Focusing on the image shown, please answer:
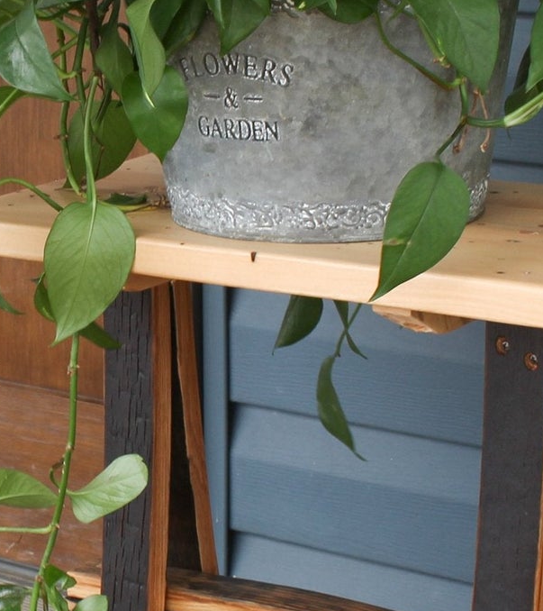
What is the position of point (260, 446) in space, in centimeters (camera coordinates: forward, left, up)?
(186, 1, -16)

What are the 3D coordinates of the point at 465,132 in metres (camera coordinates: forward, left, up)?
(1.21, -0.15, 0.13)

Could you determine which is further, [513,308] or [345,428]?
[345,428]

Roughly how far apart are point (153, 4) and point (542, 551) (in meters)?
0.49

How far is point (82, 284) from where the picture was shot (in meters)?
1.14

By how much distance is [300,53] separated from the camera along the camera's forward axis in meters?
1.16

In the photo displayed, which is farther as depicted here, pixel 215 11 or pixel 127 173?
pixel 127 173

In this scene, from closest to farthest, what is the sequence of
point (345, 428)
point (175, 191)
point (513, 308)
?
point (513, 308)
point (175, 191)
point (345, 428)

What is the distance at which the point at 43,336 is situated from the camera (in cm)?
220

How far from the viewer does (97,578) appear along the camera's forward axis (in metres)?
1.44

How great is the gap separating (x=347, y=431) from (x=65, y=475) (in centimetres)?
31

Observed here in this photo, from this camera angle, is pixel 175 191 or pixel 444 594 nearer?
pixel 175 191

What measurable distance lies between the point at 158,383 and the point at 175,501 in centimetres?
17

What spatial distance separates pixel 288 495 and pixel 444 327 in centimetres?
71

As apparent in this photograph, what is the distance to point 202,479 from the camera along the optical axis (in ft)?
4.88

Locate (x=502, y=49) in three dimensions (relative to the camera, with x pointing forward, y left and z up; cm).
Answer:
(125, -18, 20)

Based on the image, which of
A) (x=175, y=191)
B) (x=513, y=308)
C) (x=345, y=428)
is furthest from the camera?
(x=345, y=428)

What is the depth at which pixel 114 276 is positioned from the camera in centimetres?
114

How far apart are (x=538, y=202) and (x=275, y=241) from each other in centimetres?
28

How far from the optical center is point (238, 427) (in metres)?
1.88

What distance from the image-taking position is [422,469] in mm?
1749

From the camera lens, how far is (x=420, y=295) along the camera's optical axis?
110 cm

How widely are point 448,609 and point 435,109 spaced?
2.46 feet
